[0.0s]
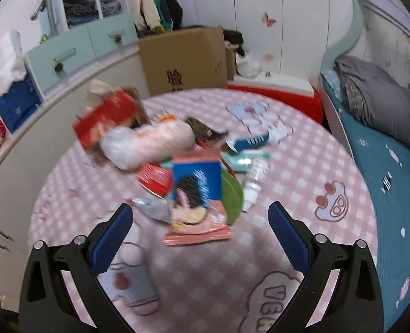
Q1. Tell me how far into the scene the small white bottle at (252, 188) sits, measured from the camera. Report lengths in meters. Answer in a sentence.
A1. The camera sees the small white bottle at (252, 188) at a depth of 0.173 m.

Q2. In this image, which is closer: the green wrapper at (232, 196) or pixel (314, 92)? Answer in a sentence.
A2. From the camera's viewpoint, the closer of the green wrapper at (232, 196) and pixel (314, 92) is the green wrapper at (232, 196).

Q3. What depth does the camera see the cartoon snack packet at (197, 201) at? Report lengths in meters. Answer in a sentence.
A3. From the viewpoint of this photo, the cartoon snack packet at (197, 201) is 0.155 m away.

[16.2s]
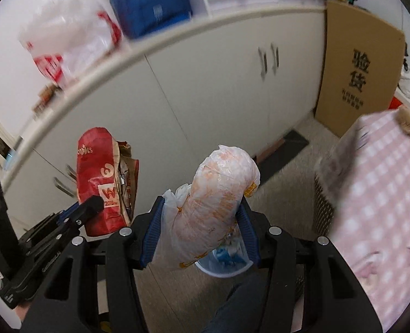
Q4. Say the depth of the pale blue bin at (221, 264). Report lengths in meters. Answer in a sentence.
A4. The pale blue bin at (221, 264) is at a depth of 0.673 m.

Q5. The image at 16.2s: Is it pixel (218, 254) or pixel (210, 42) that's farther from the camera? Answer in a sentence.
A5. When pixel (218, 254) and pixel (210, 42) are compared by camera distance, the farther is pixel (218, 254).

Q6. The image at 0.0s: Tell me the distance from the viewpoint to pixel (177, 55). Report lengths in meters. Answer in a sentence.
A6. Pixel (177, 55) sits 0.768 m from the camera.

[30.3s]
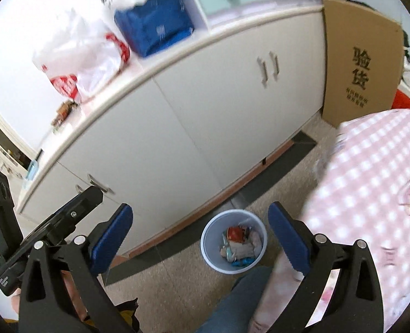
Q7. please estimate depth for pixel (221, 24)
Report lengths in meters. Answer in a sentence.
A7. Looking through the camera, pixel (221, 24) is about 0.432 m away.

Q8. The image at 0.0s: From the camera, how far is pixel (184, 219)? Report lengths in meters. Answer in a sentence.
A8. The distance from the camera to pixel (184, 219) is 0.151 m.

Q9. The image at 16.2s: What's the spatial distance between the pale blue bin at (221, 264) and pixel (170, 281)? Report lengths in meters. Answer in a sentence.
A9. The pale blue bin at (221, 264) and pixel (170, 281) sit about 0.293 m from each other.

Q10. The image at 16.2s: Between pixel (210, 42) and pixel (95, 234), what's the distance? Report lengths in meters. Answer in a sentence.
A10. A straight line from pixel (210, 42) to pixel (95, 234) would be 0.469 m long.

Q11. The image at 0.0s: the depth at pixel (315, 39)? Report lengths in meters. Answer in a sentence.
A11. Looking through the camera, pixel (315, 39) is about 0.842 m away.

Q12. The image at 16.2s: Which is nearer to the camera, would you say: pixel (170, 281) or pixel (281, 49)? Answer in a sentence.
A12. From the camera's viewpoint, the closer of pixel (170, 281) and pixel (281, 49) is pixel (281, 49).

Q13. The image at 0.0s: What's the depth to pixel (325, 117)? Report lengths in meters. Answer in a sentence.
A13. The distance from the camera to pixel (325, 117) is 1.032 m.

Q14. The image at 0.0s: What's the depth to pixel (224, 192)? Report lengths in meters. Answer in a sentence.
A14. The camera sees pixel (224, 192) at a depth of 0.160 m.

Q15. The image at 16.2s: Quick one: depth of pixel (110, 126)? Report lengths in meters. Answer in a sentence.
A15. Along the camera's viewing axis, pixel (110, 126) is 0.375 m out.

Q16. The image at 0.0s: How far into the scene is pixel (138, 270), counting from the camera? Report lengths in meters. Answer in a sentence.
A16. Looking through the camera, pixel (138, 270) is about 0.140 m away.

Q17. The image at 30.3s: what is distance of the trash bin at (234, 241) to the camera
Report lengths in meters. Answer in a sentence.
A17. Measured from the camera, the trash bin at (234, 241) is 0.723 m away.

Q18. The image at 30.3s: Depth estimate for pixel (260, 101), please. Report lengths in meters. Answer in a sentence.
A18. Along the camera's viewing axis, pixel (260, 101) is 0.615 m out.

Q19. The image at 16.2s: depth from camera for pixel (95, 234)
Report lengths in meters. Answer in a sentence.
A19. The depth of pixel (95, 234) is 0.145 m.

